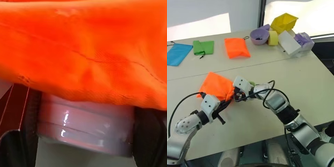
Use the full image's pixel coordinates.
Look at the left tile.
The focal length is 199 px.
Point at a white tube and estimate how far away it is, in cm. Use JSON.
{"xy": [86, 122], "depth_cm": 6.8}
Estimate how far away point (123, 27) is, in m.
0.072
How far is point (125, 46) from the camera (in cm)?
6.9
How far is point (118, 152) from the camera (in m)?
0.070
